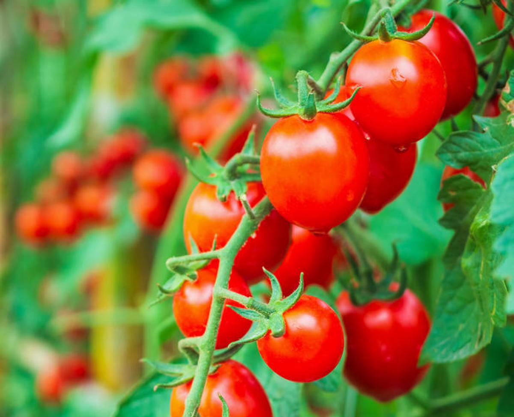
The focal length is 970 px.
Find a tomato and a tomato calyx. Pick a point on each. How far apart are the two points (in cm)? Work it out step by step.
Tomato: at (315, 169), depth ~ 26.7 cm
Tomato calyx: at (305, 100), depth ~ 26.5 cm
Offset across the image ~ 1.9 cm
Depth offset = 26.7 - 26.5 = 0.2 cm
Total distance = sqrt(offset across the image**2 + depth offset**2) = sqrt(1.9**2 + 0.2**2) = 1.9 cm
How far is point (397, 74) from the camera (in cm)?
26.9
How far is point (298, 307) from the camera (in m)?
0.27
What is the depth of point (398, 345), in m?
0.35
